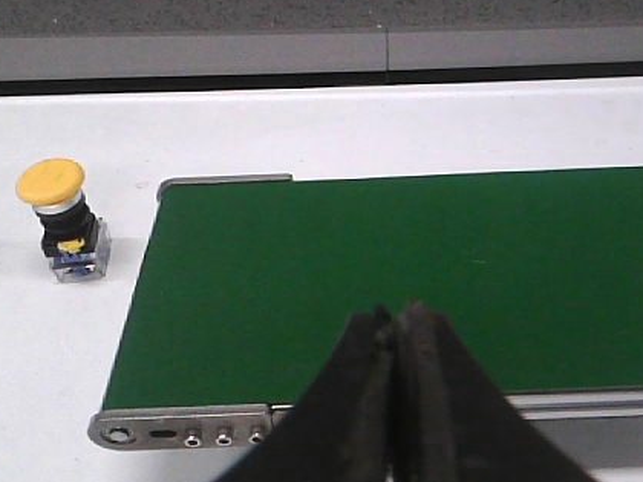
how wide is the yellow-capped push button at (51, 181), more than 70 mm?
no
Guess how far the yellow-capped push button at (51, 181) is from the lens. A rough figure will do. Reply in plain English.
Looking through the camera, the yellow-capped push button at (51, 181) is about 44 cm away.
